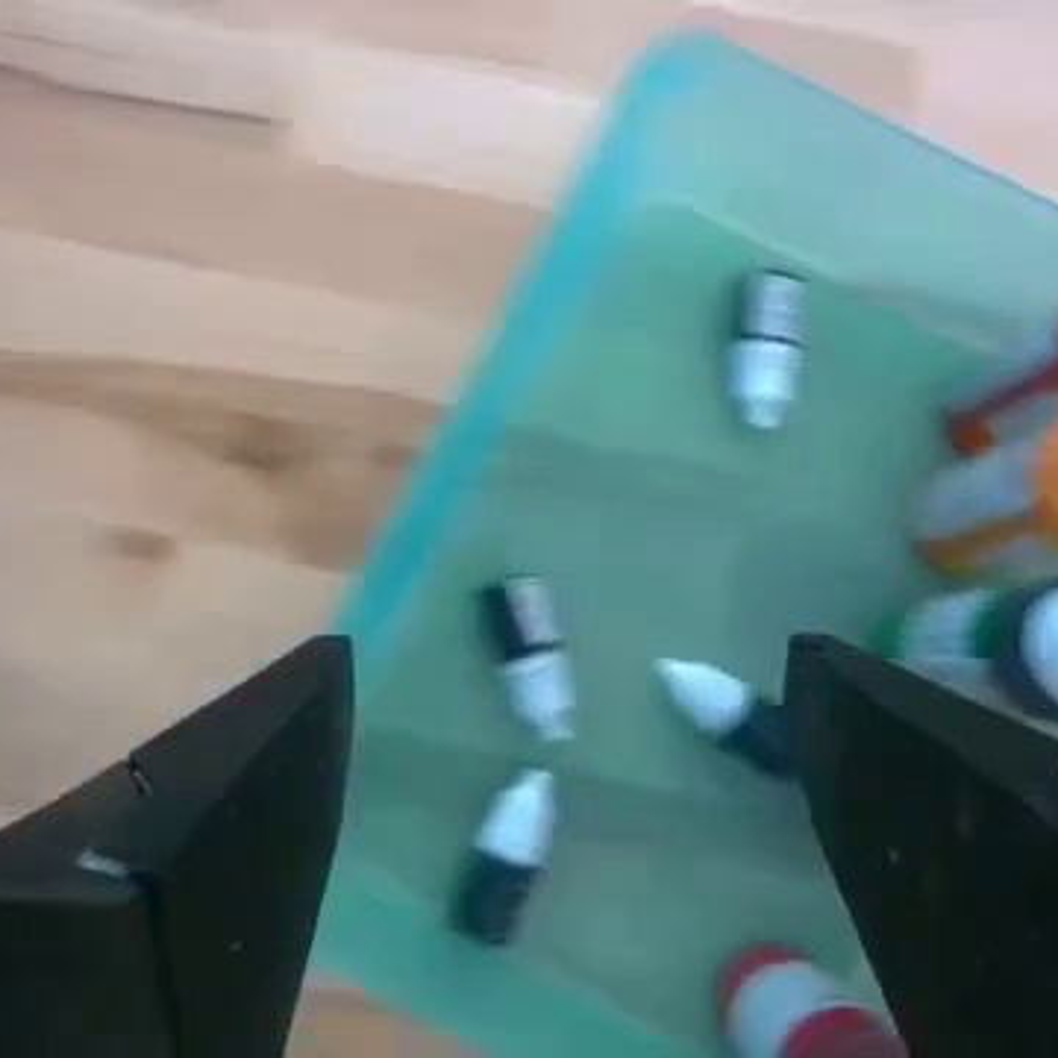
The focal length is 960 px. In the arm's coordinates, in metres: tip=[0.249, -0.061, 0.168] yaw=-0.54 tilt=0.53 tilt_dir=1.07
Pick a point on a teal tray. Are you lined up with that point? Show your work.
Teal tray: at (703, 530)
Where the gripper would land: (553, 687)
Offset right in the image ≈ 0.049 m
Offset up in the image ≈ 0.049 m
Image right, in the arm's axes = (cos(yaw), sin(yaw)) = (cos(-0.54), sin(-0.54)) = (0.858, -0.514)
Image up, in the arm's axes = (-sin(yaw), cos(yaw)) = (0.514, 0.858)
Move = offset right × image right + offset up × image up = 0.049 × (0.858, -0.514) + 0.049 × (0.514, 0.858) = (0.067, 0.017) m
Target = tip + move = (0.249, -0.061) + (0.067, 0.017) = (0.316, -0.044) m
Distance to move = √(0.067² + 0.017²) = 0.069 m
Lined up (within 0.02 m)? 0.069 ≥ 0.02, so no
